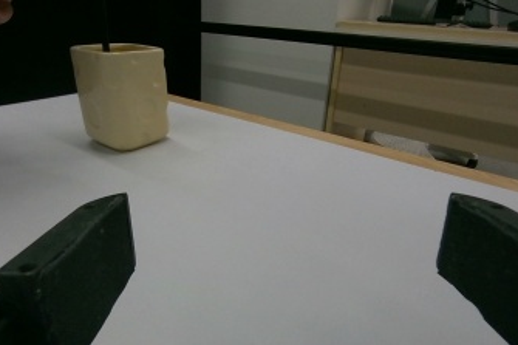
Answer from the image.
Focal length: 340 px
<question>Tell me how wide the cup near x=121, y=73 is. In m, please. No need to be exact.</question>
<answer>0.10 metres</answer>
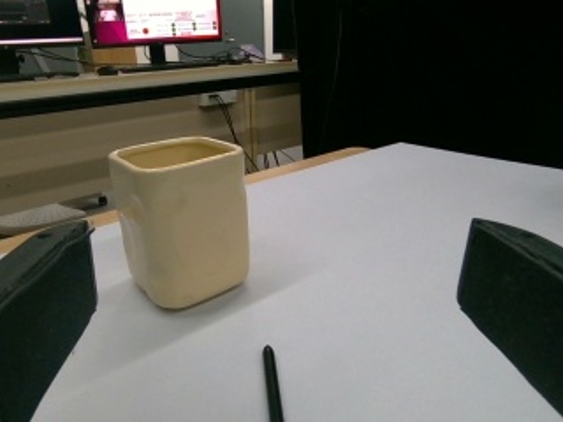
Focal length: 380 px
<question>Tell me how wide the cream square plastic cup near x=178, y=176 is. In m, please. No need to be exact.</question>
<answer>0.10 metres</answer>
